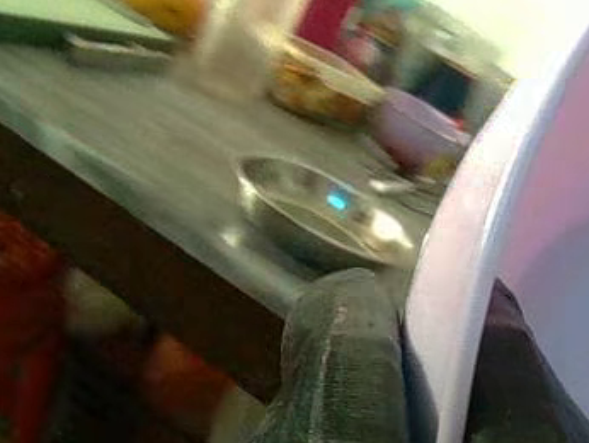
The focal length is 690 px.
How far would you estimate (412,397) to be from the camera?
0.067 metres

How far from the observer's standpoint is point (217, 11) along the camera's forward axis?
28.91 inches

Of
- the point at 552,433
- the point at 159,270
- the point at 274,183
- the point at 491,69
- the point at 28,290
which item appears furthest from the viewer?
the point at 491,69

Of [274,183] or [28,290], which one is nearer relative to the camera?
[274,183]

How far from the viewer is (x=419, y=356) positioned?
68 millimetres

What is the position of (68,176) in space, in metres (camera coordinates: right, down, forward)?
(-0.145, -0.029, 0.460)

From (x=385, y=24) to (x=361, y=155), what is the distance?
0.301 metres

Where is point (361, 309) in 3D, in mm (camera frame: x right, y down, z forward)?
(7, 10, 74)

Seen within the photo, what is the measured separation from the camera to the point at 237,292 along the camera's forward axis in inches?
16.53

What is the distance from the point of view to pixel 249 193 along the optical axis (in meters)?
0.453

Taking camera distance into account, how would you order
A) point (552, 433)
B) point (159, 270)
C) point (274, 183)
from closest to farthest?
point (552, 433) → point (159, 270) → point (274, 183)

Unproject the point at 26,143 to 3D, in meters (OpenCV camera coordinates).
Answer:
(-0.175, -0.050, 0.469)

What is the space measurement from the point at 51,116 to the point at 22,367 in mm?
529

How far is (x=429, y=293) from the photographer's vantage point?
71mm

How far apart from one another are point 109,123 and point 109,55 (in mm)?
150

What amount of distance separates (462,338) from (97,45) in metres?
0.622

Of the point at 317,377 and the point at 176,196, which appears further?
the point at 176,196

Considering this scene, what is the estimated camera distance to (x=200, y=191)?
1.580ft

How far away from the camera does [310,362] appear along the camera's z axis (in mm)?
67

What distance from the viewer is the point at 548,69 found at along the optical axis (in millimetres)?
61

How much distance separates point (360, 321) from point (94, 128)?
17.83 inches

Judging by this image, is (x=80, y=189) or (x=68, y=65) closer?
(x=80, y=189)
